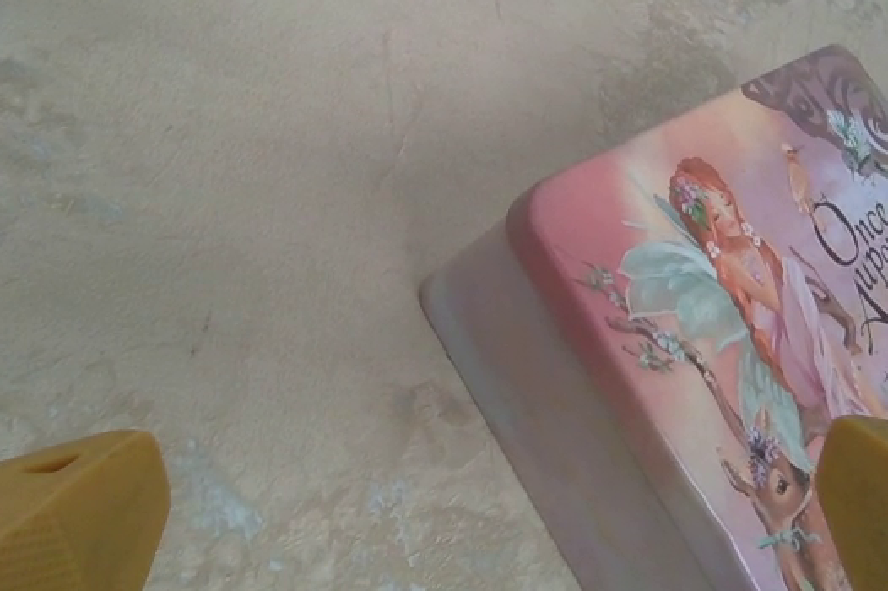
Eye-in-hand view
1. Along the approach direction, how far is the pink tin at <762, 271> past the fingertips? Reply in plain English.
12.6 cm along the approach axis.
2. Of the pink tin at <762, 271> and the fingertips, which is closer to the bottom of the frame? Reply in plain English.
The fingertips are nearer the bottom of the frame than the pink tin at <762, 271>.
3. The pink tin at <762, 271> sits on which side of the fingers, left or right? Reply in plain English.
Hmm, right.
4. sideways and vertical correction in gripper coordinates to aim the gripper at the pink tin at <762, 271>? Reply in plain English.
It's 9.6 cm to the right and 4.6 cm down in the gripper's frame.
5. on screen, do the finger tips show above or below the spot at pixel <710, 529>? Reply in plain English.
The finger tips appear above the spot at pixel <710, 529> in the photo.
